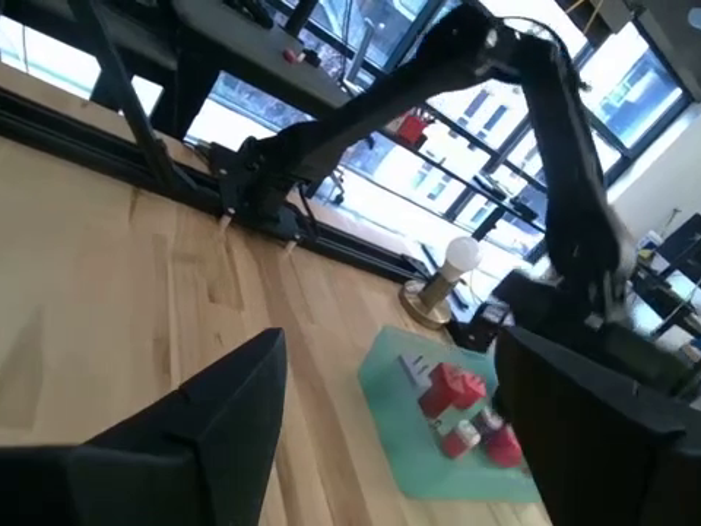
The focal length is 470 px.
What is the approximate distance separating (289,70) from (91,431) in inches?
33.42

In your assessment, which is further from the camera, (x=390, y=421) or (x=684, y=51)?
(x=684, y=51)

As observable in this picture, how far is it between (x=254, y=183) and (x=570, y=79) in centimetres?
41.9

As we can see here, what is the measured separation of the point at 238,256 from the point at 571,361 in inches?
22.00

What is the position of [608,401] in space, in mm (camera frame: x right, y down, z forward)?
(38, 20, 69)

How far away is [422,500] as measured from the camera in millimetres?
474

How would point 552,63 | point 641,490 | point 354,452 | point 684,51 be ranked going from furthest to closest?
point 684,51 > point 354,452 > point 552,63 > point 641,490

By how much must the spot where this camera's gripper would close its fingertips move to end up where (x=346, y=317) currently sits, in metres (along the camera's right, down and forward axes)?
(-0.017, 0.057, 0.547)

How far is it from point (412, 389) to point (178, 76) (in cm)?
70.2

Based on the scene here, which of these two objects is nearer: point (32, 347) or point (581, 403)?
point (581, 403)

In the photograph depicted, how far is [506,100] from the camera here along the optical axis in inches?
148.47

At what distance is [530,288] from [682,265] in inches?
113.84

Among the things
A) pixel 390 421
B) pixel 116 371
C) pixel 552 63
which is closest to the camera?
pixel 116 371

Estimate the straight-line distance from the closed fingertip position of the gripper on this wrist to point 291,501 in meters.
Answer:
0.331

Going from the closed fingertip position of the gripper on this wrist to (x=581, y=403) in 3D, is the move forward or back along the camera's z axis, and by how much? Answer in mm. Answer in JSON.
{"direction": "back", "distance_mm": 36}

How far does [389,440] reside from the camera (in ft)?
1.631

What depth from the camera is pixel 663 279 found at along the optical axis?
2.738m

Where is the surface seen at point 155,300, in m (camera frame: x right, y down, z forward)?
(-0.190, 0.036, 0.464)

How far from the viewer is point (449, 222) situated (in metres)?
3.859

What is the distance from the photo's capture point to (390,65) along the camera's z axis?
3479 mm

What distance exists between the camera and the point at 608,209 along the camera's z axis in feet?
1.261

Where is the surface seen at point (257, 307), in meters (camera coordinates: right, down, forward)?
(-0.108, 0.052, 0.553)

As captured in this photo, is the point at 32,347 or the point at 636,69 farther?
the point at 636,69

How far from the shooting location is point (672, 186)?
362.2 cm

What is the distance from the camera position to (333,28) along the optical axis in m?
3.362

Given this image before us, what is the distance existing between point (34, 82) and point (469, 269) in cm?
67.7

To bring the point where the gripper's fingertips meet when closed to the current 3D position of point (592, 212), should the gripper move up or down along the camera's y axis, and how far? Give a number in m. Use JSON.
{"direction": "up", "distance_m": 0.060}
